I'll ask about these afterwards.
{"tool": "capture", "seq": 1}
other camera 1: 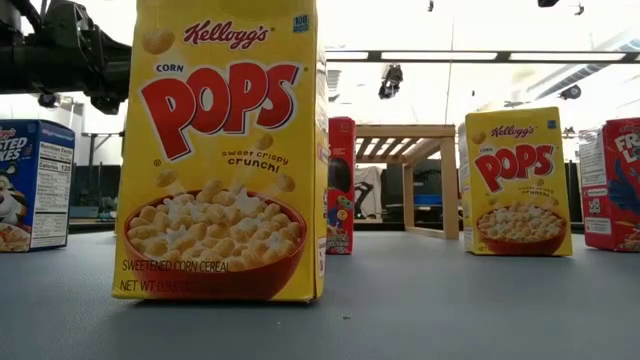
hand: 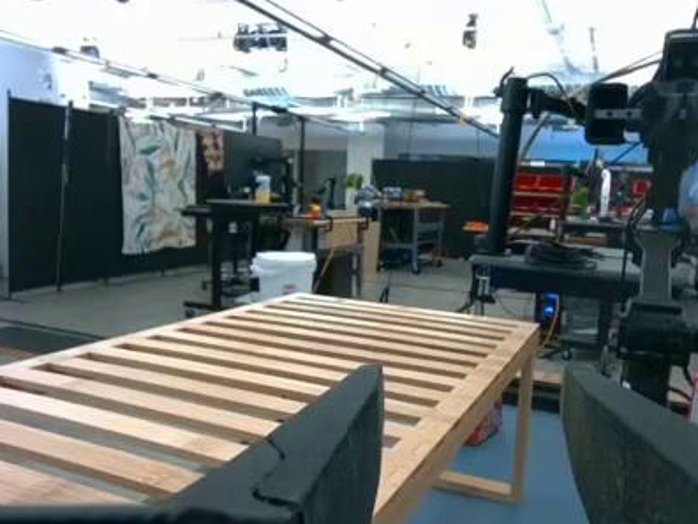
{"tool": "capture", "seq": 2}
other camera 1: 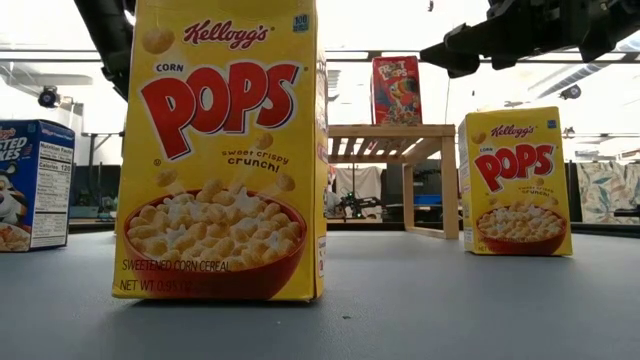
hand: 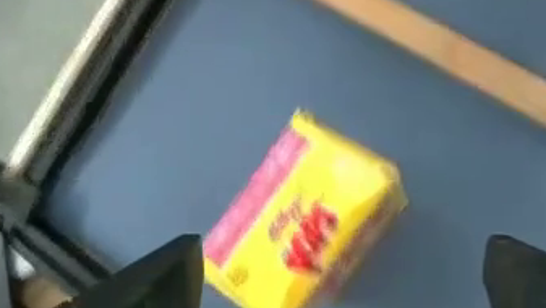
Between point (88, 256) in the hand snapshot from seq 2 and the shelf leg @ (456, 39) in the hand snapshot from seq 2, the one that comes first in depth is the shelf leg @ (456, 39) in the hand snapshot from seq 2.
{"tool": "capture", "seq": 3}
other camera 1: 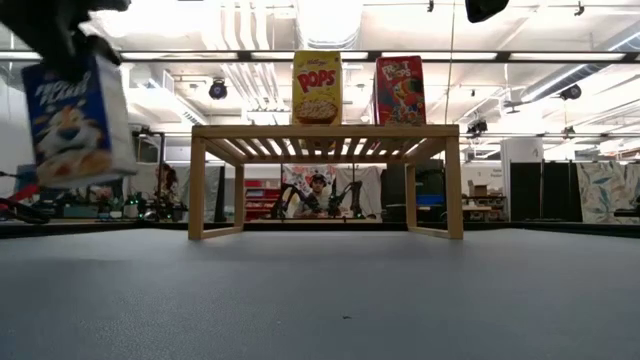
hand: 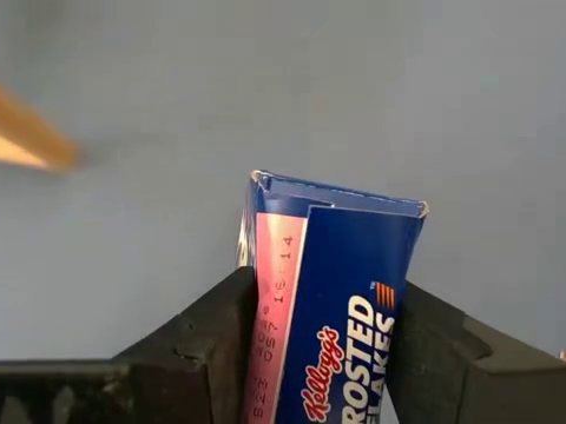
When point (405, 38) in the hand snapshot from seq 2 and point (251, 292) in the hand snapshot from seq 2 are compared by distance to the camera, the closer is point (251, 292) in the hand snapshot from seq 2.
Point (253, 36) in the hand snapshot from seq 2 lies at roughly 318 mm from the camera.
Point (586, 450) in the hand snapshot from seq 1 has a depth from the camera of 87 mm.
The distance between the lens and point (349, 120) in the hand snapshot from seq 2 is 293 mm.
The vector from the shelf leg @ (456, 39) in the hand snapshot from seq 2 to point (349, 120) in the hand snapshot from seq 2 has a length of 71 mm.
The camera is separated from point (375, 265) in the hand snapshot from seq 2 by 276 mm.
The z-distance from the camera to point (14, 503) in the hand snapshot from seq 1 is 197 mm.
